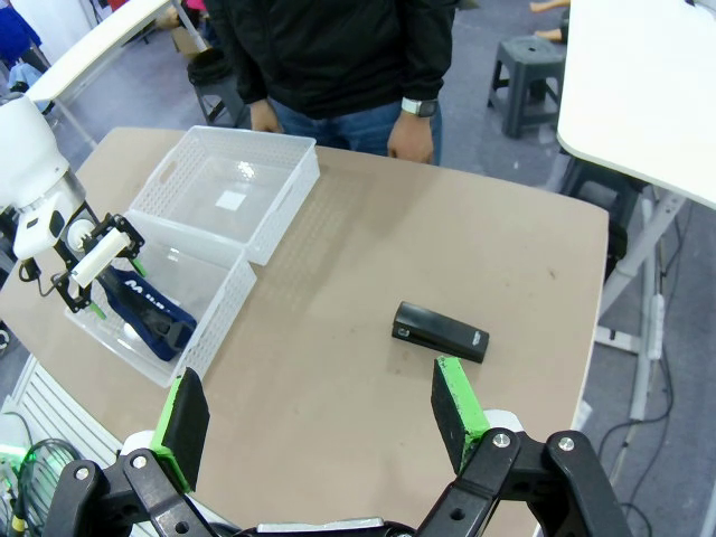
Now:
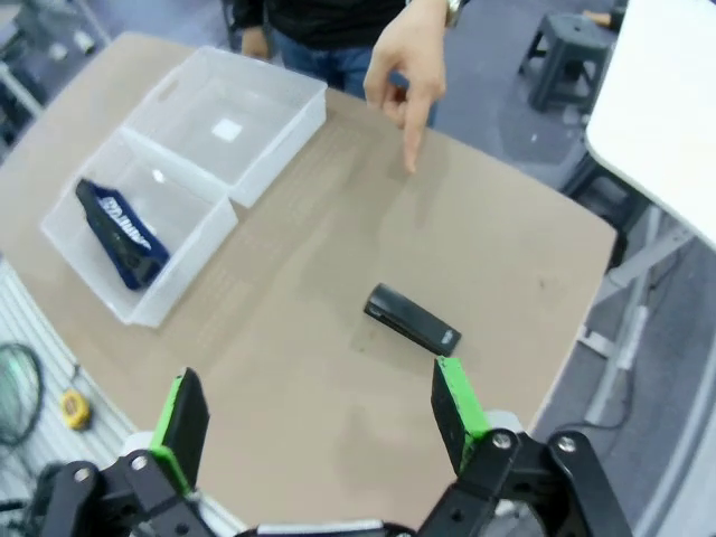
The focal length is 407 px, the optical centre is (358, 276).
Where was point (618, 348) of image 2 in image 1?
[645, 341]
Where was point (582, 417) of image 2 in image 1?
[627, 416]
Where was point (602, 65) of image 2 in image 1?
[562, 77]
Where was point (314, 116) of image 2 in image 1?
[310, 171]
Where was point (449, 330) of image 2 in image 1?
[476, 332]
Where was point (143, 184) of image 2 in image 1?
[159, 263]
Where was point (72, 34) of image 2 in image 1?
[58, 143]
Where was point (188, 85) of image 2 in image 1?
[186, 166]
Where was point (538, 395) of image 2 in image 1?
[575, 375]
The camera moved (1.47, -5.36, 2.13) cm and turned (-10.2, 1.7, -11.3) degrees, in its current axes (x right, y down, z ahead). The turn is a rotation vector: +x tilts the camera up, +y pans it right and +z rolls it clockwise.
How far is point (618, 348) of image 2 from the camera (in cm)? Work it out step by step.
In image 1: (645, 341)
Lens distortion: too large to triangulate
Depth ≈ 125.5 cm
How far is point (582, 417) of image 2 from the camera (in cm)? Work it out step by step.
In image 1: (627, 416)
Lens distortion: too large to triangulate
Depth ≈ 121.8 cm
